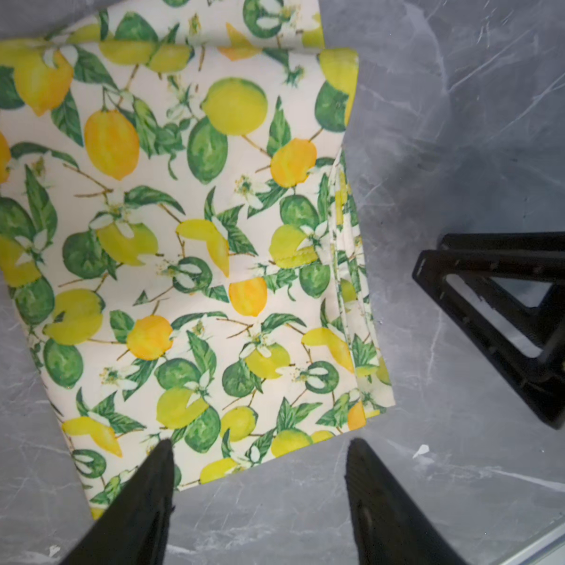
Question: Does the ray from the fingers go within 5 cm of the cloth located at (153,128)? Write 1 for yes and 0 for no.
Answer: 0

